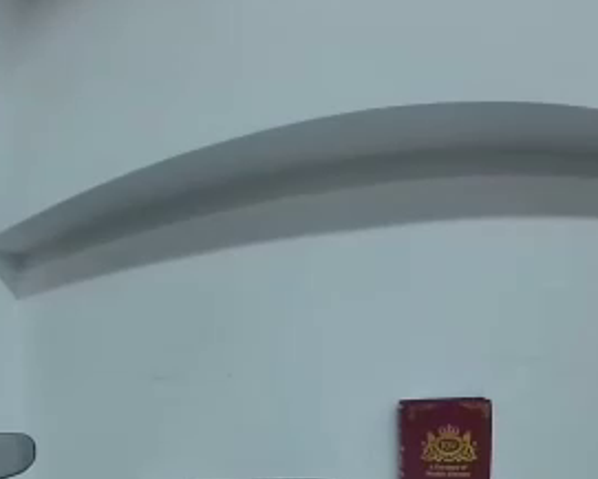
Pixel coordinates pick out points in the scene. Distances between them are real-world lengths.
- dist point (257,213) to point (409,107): 38 cm.
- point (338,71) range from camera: 67 cm.
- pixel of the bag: Bag not found.
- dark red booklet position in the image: (442,458)
